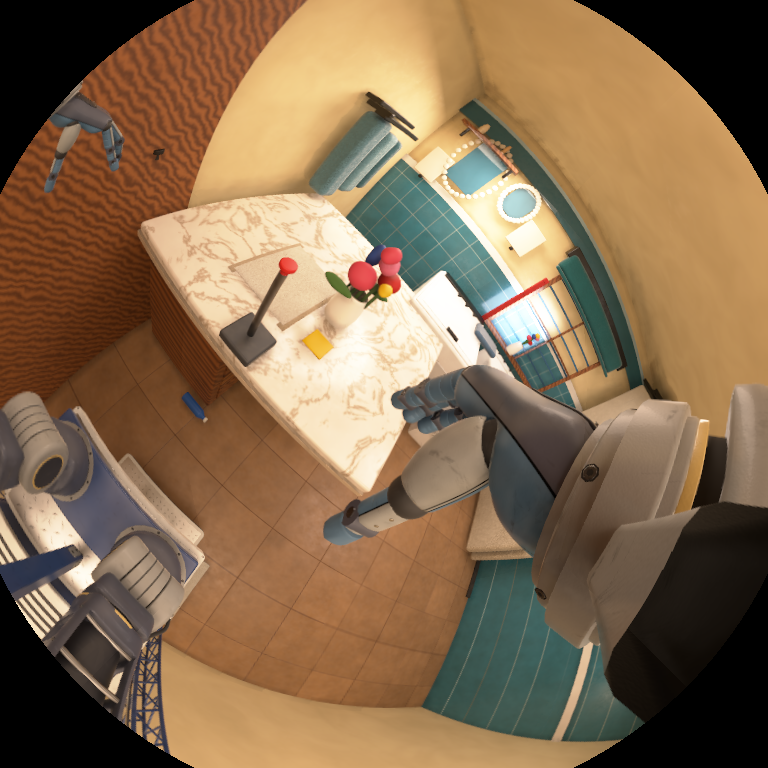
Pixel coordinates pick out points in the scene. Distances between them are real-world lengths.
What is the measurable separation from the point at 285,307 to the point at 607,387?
3.699 metres

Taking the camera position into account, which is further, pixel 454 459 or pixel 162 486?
pixel 162 486

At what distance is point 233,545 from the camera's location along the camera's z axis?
45.33 inches

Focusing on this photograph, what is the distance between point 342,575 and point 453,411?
1945 millimetres

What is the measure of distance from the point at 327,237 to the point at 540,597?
67.74 inches

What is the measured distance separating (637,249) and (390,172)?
2.505m

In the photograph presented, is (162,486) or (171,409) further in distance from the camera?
(171,409)

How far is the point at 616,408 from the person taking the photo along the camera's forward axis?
6.935 feet

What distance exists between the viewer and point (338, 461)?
906 mm

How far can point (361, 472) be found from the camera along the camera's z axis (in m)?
0.951

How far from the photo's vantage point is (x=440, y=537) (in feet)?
7.437

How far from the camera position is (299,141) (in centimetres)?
102.0

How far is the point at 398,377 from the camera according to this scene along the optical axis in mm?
1324

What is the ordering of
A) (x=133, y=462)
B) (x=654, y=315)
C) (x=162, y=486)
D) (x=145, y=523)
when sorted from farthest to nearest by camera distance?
1. (x=654, y=315)
2. (x=162, y=486)
3. (x=133, y=462)
4. (x=145, y=523)

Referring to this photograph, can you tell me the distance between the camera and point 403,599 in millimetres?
1690

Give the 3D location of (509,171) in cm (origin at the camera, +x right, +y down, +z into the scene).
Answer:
(118.2, -200.1, 164.2)

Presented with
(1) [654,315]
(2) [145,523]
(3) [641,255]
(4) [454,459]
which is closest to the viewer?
(4) [454,459]

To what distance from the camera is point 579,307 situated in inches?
80.62

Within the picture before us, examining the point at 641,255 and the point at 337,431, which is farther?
the point at 641,255

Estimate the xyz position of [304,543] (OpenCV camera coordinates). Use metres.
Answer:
(-0.535, 1.074, 1.453)

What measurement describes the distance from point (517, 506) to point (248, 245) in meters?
1.329

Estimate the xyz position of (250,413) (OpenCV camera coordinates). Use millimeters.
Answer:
(-907, 200, 1587)

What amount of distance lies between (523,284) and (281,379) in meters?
2.646
